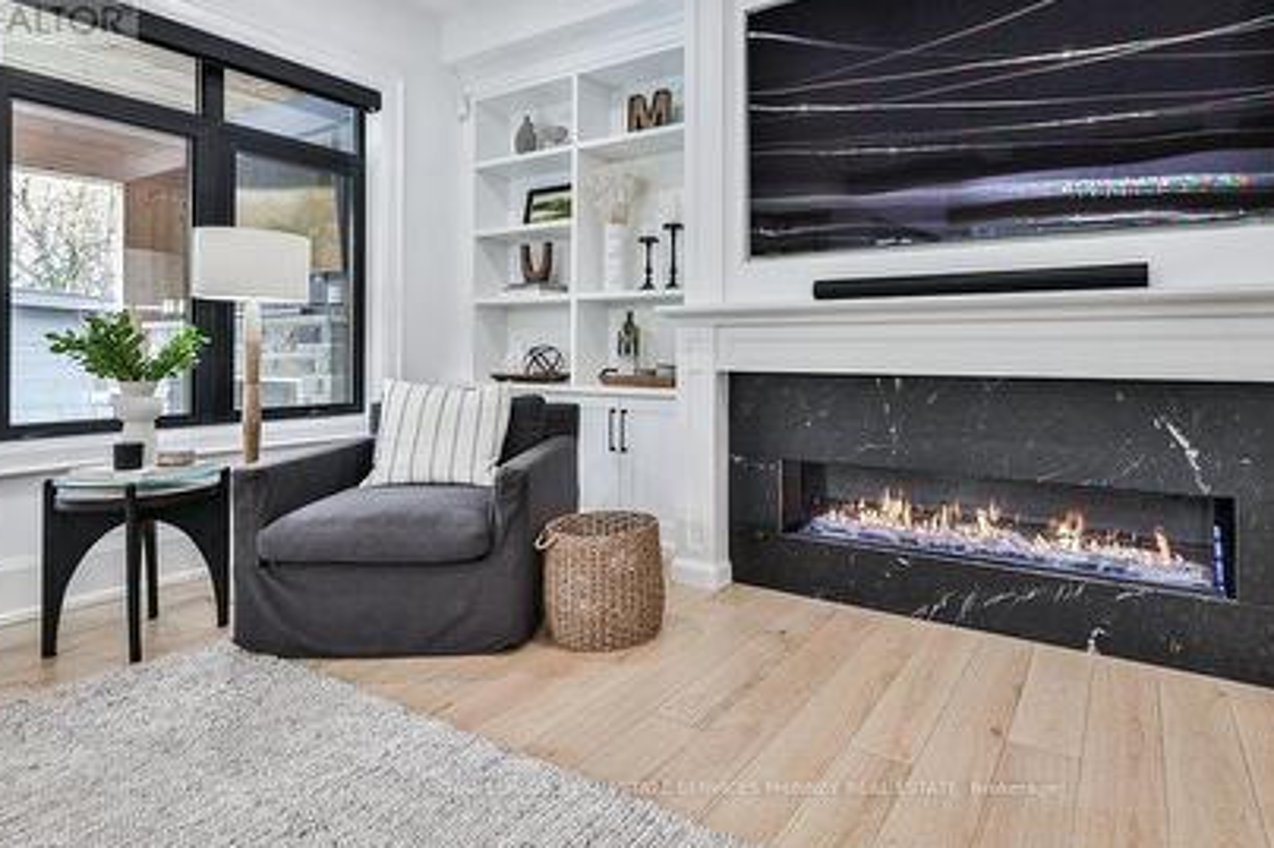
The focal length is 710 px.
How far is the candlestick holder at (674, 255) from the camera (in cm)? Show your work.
Edge pixels: (673, 221), (676, 289)
Actual size ≈ 33.8 cm
Apparent size = √((676 − 673)² + (289 − 221)²) = 68 px
Distance = focal length × actual size / apparent size = 710 × 33.8 / 68 = 352.9 cm
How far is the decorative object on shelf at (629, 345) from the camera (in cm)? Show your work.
Edge pixels: (628, 310), (628, 372)
Actual size ≈ 32.0 cm
Apparent size = 372 − 310 = 62 px
Distance = focal length × actual size / apparent size = 710 × 32.0 / 62 = 366.5 cm
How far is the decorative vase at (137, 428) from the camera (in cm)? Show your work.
Edge pixels: (146, 380), (146, 465)
Actual size ≈ 28.4 cm
Apparent size = 465 − 380 = 85 px
Distance = focal length × actual size / apparent size = 710 × 28.4 / 85 = 237.2 cm
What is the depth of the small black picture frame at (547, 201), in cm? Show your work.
Edge pixels: (523, 203), (572, 203)
Actual size ≈ 26.9 cm
Apparent size = 572 − 523 = 49 px
Distance = focal length × actual size / apparent size = 710 × 26.9 / 49 = 389.8 cm
